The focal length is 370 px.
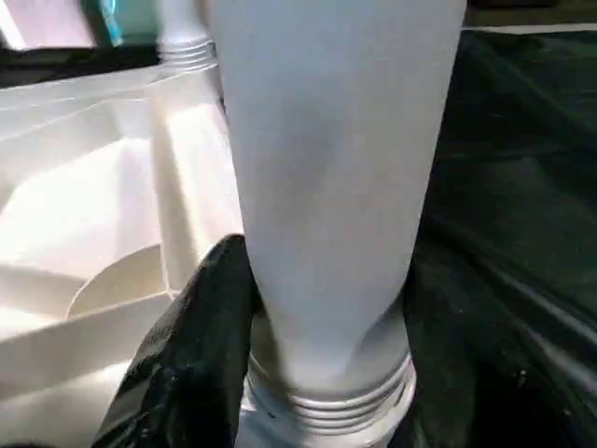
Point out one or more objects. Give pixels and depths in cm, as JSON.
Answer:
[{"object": "threaded collar", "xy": [326, 406], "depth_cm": 9.0}]

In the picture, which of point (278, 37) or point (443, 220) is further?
point (443, 220)

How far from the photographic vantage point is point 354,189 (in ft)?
0.191

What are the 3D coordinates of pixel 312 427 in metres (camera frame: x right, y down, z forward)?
(0.003, 0.050, 0.092)

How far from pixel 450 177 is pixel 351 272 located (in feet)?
0.655

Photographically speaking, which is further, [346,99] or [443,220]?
[443,220]

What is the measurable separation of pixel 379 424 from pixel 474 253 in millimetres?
123

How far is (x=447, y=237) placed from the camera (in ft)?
0.659

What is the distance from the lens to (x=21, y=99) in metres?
0.329

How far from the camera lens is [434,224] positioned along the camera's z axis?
8.25 inches

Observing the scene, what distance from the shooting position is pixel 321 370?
85 mm

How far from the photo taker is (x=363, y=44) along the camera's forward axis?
1.85 inches

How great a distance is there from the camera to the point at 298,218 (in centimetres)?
6.1

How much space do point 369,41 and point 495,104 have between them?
32.2 centimetres

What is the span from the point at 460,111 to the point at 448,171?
0.094 m

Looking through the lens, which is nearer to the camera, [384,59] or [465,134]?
[384,59]

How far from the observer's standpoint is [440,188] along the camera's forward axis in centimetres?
23.4

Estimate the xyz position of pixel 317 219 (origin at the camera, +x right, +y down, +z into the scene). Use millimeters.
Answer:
(3, -1, 60)
